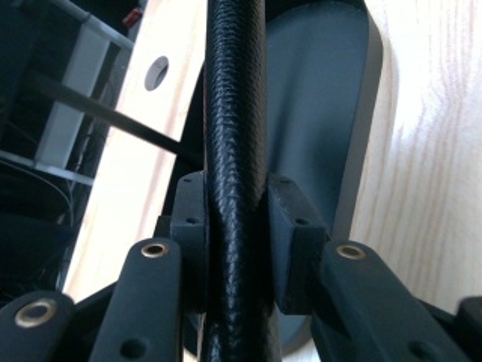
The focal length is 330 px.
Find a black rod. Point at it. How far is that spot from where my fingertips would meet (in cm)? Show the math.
Where the fingertips would meet: pixel (229, 203), depth ≈ 11.4 cm
Black rod: pixel (234, 151), depth ≈ 9.7 cm
Ahead = object depth - fingertip depth = 9.7 - 11.4 = -1.7 cm
Right of the fingertips ≈ 0.0 cm
Down from the fingertips ≈ -1.6 cm
Distance = √(ahead² + right² + down²) = √((-1.7)² + 0.0² + (-1.6)²) = 2.3 cm
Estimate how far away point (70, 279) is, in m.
0.446
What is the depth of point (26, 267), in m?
1.628
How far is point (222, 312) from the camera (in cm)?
8.3
